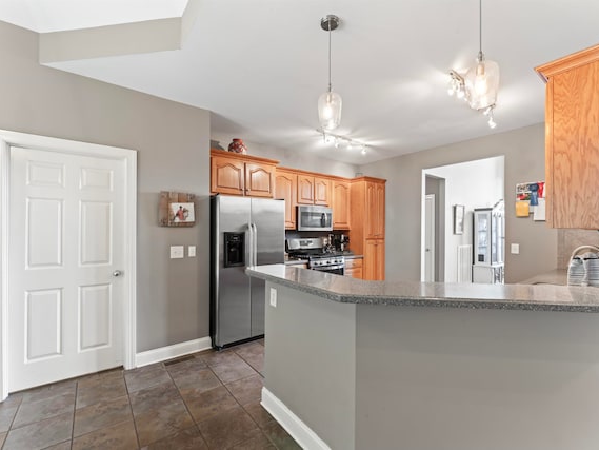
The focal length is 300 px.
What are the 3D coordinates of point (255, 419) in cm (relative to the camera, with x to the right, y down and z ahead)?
(-31, 136, 207)

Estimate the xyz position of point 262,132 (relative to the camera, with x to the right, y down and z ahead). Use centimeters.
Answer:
(-51, -129, 412)

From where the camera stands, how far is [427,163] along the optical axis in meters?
4.82

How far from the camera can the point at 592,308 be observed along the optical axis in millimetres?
1052

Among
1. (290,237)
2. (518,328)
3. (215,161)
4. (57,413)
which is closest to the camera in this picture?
(518,328)

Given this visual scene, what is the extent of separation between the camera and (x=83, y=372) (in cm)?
270

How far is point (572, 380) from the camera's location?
123cm

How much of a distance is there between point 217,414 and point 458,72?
3.25m

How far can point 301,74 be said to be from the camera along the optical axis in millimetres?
2560

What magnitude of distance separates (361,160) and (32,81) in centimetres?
470

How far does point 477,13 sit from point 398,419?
234cm

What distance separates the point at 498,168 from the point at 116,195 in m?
7.46

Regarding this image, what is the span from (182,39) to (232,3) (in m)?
0.63

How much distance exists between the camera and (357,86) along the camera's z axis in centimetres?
275

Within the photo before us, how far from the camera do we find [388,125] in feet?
12.3

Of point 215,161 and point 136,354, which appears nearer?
point 136,354

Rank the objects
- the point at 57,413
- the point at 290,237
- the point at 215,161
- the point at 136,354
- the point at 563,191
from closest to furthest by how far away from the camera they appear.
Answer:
the point at 563,191 < the point at 57,413 < the point at 136,354 < the point at 215,161 < the point at 290,237

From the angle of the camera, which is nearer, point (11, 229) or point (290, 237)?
point (11, 229)

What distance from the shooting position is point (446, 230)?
18.8ft

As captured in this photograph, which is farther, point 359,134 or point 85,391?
point 359,134

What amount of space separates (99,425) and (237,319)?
155 centimetres

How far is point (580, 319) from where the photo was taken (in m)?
1.21

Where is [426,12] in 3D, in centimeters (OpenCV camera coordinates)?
(78, -130, 180)
